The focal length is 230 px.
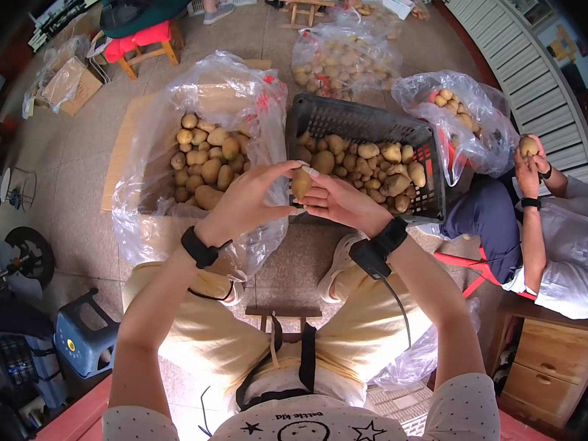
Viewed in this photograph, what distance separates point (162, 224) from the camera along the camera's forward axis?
0.450m

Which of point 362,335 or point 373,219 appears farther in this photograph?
point 362,335

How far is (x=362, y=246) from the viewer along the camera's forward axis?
317 mm

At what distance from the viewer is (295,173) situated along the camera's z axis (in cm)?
33.8

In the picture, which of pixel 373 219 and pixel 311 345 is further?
pixel 311 345

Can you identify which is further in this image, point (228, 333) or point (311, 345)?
point (311, 345)

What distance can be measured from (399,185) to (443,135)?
237mm

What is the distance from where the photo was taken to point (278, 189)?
0.497 meters

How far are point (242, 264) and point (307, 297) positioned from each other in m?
0.395

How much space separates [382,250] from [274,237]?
0.768 feet

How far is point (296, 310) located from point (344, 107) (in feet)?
2.291

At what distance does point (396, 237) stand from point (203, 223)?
0.270 meters

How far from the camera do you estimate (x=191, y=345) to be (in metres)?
0.313

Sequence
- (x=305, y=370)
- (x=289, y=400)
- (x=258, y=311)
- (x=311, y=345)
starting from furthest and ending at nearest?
1. (x=258, y=311)
2. (x=311, y=345)
3. (x=305, y=370)
4. (x=289, y=400)

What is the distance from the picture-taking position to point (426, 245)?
874 mm

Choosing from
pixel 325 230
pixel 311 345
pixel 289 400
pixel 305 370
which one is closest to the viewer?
pixel 289 400

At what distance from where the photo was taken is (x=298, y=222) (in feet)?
2.683

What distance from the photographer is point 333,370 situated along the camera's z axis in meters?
0.398

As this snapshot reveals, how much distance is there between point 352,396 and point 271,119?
64.7 centimetres

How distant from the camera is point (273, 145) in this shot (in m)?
0.501

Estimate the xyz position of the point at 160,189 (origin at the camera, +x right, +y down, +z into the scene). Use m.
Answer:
(-0.366, -0.089, 0.543)

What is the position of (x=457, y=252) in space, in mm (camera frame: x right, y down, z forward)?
(800, 145, 892)

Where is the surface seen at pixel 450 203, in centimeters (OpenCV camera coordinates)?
(80.3, -9.9, 96.1)
